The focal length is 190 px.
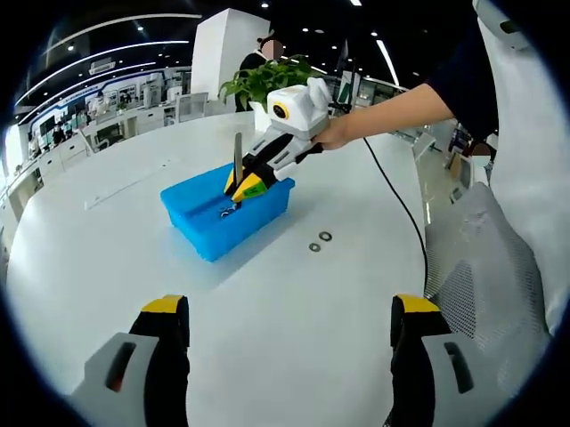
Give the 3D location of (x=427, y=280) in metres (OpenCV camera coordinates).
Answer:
(0.228, 0.107, 0.231)

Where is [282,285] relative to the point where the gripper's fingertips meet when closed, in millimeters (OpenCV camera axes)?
(-10, 19, 83)

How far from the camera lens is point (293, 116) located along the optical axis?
0.216 meters

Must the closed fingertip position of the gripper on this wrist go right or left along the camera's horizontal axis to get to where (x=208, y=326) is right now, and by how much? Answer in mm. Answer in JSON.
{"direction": "left", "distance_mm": 80}

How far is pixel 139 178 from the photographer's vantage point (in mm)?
340

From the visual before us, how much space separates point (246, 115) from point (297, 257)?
1.159 meters

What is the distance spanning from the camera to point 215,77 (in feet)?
7.440

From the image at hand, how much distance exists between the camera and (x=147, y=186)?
0.319 m

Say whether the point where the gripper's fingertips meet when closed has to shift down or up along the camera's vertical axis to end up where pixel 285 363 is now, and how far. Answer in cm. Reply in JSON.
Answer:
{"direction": "down", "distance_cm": 7.3}

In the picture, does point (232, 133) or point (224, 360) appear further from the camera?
point (232, 133)

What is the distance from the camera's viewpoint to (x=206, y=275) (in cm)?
19.2

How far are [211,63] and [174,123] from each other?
4.391 feet

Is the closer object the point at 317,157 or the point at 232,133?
the point at 317,157

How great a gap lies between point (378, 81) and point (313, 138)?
20.250 ft

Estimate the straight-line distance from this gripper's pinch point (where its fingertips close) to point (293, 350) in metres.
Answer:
0.070

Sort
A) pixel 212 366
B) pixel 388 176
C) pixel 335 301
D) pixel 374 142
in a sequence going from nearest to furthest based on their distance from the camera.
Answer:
1. pixel 212 366
2. pixel 335 301
3. pixel 388 176
4. pixel 374 142

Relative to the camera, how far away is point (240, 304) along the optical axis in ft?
0.564

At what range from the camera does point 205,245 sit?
18.7cm

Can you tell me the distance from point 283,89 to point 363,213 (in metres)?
0.251

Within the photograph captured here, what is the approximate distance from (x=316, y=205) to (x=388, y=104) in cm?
21.8

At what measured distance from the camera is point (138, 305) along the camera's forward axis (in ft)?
0.453

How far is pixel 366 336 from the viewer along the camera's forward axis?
0.152m

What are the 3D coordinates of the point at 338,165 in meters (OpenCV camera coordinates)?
(0.142, -0.139, 0.506)

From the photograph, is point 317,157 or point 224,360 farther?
point 317,157

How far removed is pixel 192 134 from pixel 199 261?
65.4 cm

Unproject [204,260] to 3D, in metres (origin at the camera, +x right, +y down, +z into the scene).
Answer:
(-0.102, 0.055, 0.208)

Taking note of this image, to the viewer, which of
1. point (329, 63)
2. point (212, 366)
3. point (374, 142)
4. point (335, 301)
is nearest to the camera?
point (212, 366)
